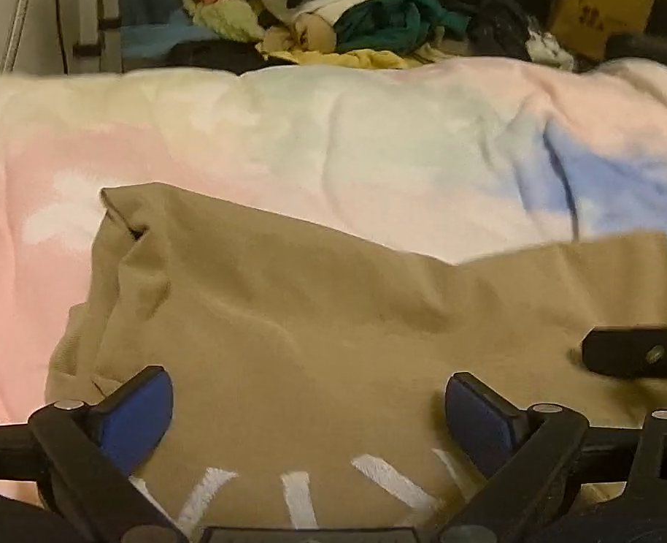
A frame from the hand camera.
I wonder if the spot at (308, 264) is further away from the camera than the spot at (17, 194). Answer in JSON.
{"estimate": false}
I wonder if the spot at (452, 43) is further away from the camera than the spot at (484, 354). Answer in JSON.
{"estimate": true}
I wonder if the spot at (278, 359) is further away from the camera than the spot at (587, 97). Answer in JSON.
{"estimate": false}
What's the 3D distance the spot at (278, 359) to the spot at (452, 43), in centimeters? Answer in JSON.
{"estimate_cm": 108.0}
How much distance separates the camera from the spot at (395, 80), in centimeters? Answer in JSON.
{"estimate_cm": 41.5}
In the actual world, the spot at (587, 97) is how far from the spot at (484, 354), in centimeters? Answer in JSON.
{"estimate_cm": 37.3}
